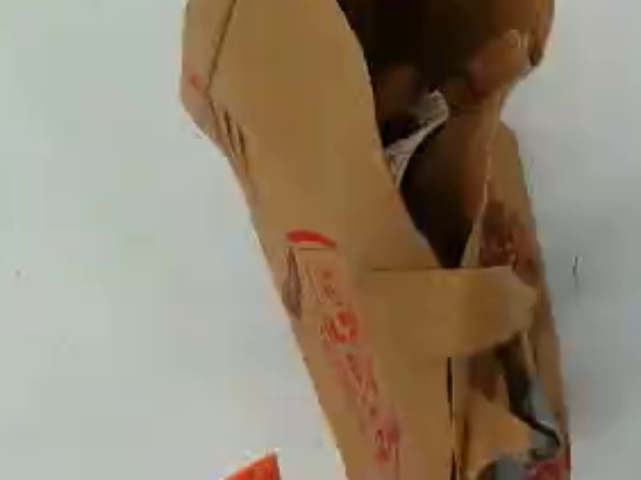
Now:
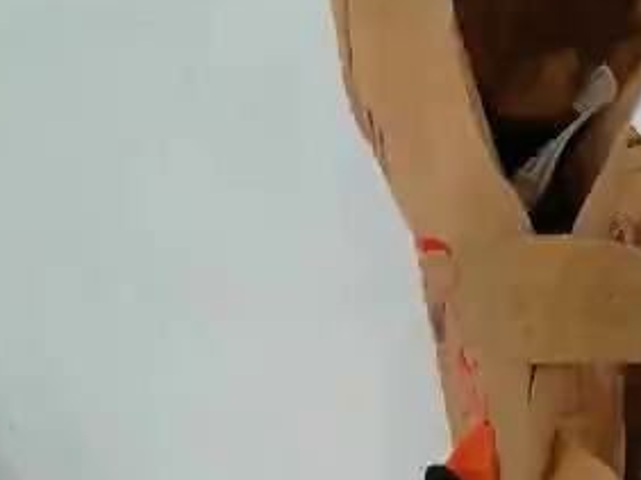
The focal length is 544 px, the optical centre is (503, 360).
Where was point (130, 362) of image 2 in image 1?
out of view
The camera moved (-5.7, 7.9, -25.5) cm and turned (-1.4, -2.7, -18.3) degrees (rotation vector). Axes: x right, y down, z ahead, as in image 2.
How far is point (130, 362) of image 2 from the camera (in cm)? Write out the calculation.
Match in image 1: out of view, so can't triangulate
Estimated depth ≈ 81.6 cm
